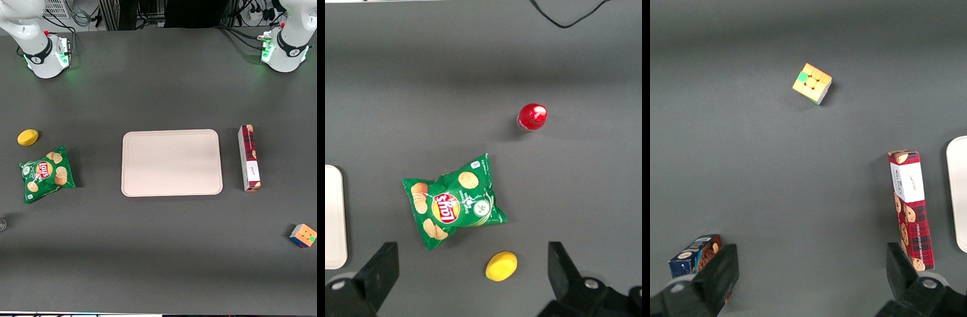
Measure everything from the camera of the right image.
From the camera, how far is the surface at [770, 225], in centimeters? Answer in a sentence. The camera sees the surface at [770, 225] at a depth of 59.7 centimeters.
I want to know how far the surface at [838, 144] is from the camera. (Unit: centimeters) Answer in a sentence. Looking through the camera, the surface at [838, 144] is about 56.2 centimeters away.
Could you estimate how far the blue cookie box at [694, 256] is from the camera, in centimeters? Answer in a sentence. The blue cookie box at [694, 256] appears at a camera distance of 51.9 centimeters.
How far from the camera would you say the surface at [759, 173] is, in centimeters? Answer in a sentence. The surface at [759, 173] lies at roughly 58.8 centimeters from the camera.
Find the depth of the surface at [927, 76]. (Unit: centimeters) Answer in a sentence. The distance between the lens and the surface at [927, 76] is 52.8 centimeters.
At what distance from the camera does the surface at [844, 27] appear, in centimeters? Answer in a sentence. Looking through the camera, the surface at [844, 27] is about 53.7 centimeters away.
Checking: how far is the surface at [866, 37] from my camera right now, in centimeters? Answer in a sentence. From the look of it, the surface at [866, 37] is 53.4 centimeters from the camera.
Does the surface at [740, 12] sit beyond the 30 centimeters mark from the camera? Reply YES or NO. YES
